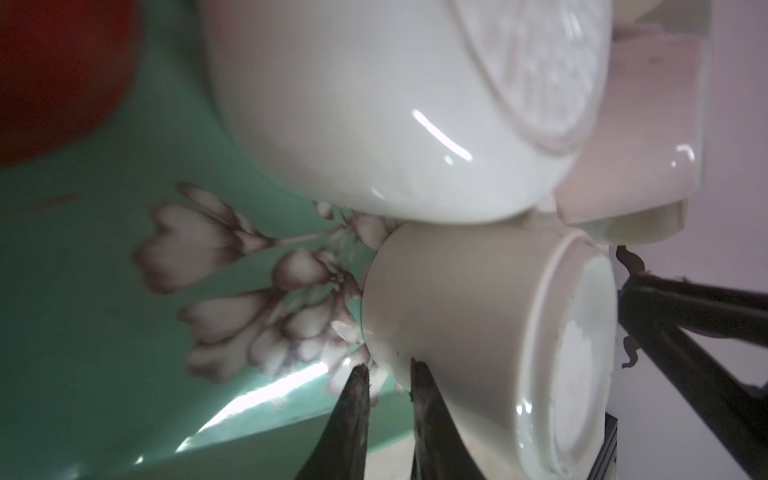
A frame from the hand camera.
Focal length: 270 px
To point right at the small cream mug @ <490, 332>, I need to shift 30 millimeters to the right and 27 millimeters up.
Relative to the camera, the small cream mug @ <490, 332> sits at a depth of 80 millimeters.
